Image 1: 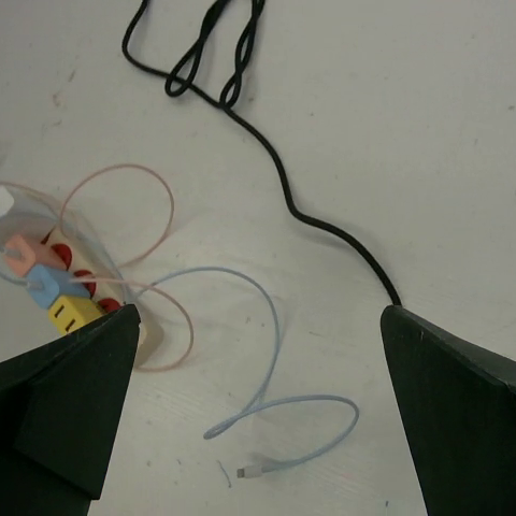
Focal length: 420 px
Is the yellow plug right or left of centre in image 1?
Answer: left
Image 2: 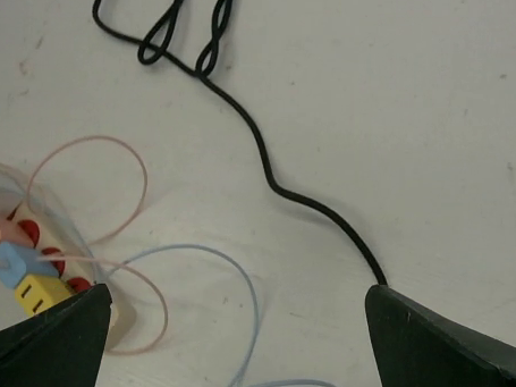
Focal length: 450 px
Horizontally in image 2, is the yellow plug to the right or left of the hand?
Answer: left
